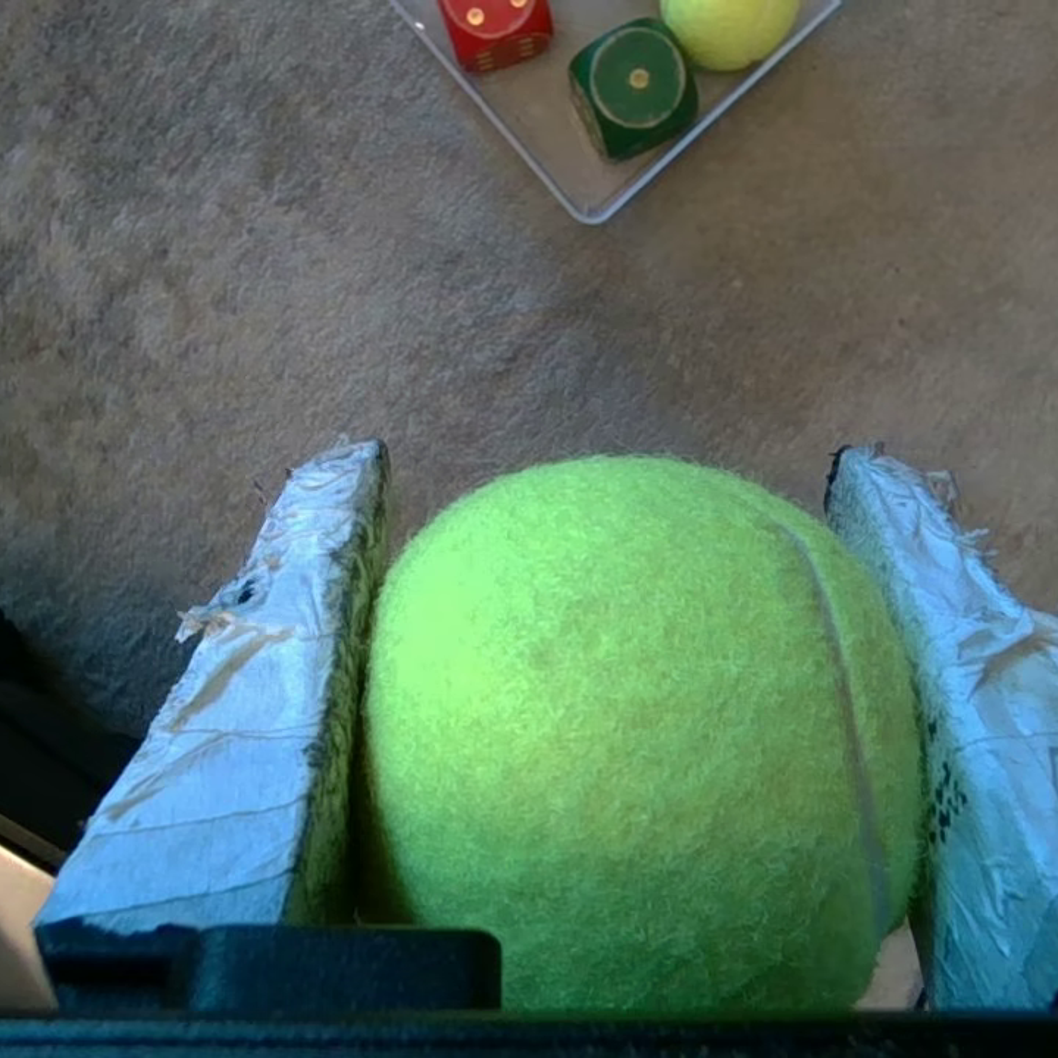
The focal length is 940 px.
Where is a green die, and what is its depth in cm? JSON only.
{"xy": [629, 75], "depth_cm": 44.4}
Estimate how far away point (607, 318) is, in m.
0.517
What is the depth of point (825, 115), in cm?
49.5
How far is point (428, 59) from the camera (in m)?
0.493
